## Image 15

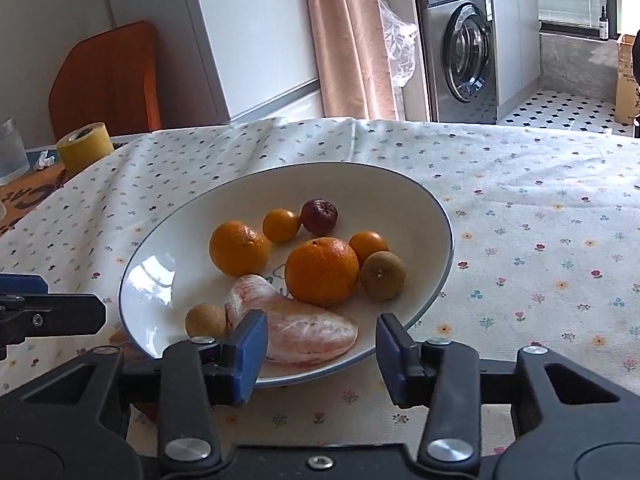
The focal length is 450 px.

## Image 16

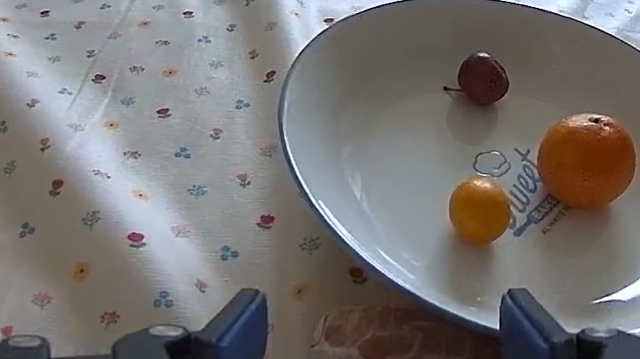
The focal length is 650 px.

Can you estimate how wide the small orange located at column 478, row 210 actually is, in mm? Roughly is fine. Roughly 24 millimetres.
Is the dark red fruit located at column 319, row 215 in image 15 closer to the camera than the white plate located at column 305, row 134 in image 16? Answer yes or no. No.
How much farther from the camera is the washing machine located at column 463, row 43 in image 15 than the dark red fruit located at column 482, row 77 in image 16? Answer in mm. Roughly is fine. 1391 millimetres.
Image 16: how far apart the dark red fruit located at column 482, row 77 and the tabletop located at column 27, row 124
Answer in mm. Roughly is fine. Roughly 209 millimetres.
